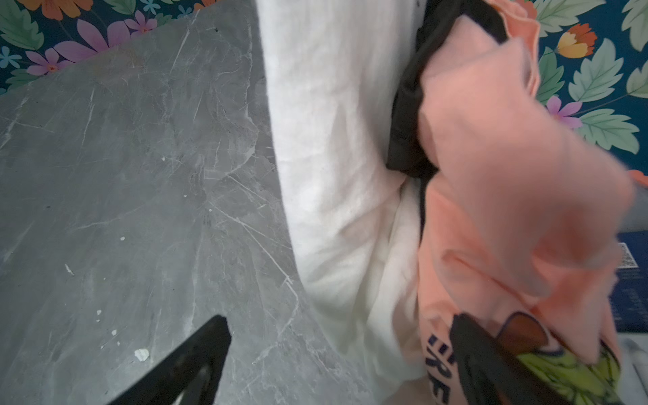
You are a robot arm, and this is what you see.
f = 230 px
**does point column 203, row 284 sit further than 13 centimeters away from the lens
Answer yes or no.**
yes

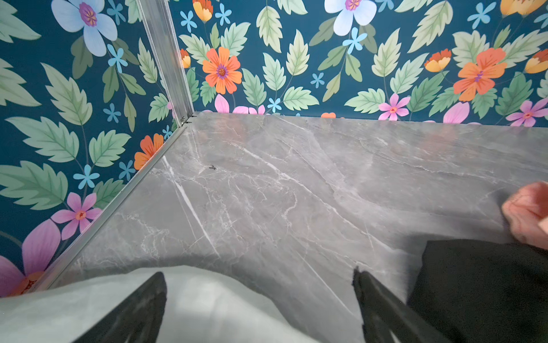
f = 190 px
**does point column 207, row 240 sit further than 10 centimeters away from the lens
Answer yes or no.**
yes

